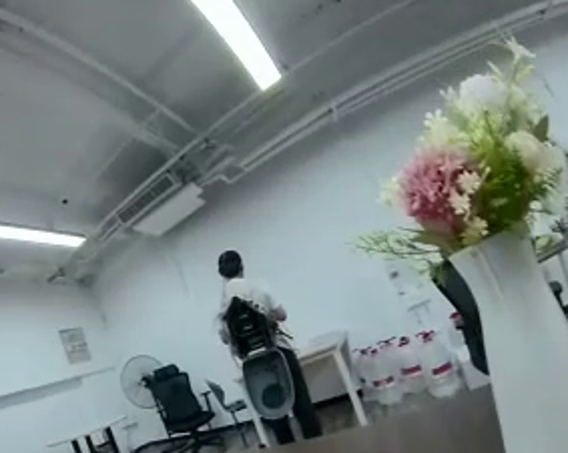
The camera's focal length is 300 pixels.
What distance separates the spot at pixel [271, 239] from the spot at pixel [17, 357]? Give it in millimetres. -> 3404
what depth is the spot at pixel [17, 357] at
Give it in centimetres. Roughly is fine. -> 242
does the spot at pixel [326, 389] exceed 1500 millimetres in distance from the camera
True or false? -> true
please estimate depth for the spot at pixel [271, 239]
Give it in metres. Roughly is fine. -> 3.47
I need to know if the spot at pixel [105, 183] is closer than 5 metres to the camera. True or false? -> true
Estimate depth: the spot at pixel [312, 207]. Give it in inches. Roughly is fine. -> 134
